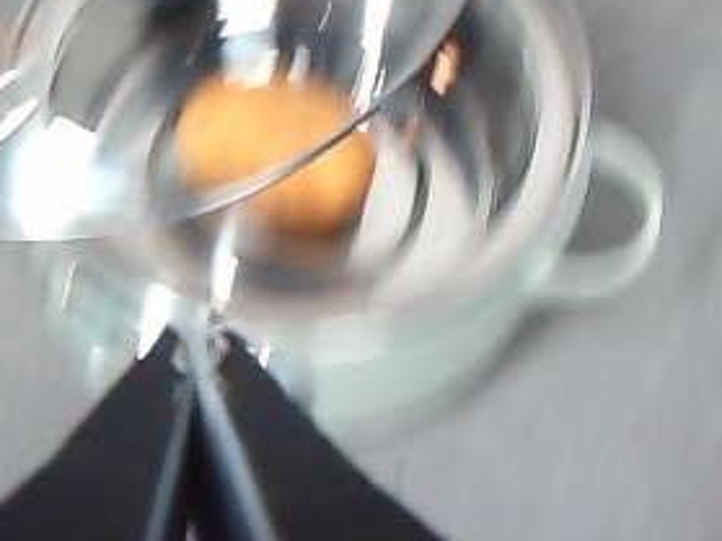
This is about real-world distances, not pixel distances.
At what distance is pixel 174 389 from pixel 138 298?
325mm

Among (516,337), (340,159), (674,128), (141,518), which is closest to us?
(141,518)

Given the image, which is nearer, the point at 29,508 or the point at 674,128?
the point at 29,508

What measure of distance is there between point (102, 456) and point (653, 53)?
1.943 ft

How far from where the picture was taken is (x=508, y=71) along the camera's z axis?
495mm

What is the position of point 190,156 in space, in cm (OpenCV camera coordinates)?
(-7.7, -5.1, 52.3)

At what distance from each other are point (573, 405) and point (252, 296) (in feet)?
0.61

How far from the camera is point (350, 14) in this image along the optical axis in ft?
1.68

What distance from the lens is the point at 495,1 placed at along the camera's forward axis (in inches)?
19.74

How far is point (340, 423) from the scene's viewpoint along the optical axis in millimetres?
511

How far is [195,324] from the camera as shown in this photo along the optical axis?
0.43 metres

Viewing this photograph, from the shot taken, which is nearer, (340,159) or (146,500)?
(146,500)

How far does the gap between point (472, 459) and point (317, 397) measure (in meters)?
0.12

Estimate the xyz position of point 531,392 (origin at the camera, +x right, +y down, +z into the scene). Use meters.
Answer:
(0.078, 0.055, 0.568)

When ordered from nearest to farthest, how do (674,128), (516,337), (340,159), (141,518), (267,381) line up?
(141,518), (267,381), (340,159), (516,337), (674,128)

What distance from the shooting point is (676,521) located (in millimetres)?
550

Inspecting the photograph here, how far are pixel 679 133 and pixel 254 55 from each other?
9.35 inches

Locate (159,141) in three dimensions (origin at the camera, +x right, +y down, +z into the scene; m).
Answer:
(-0.093, -0.059, 0.531)

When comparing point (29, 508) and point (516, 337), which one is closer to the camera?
point (29, 508)

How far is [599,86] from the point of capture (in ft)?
2.08

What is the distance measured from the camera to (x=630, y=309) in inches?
23.14

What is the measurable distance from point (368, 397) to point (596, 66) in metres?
0.25

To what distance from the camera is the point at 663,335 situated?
58.3 cm
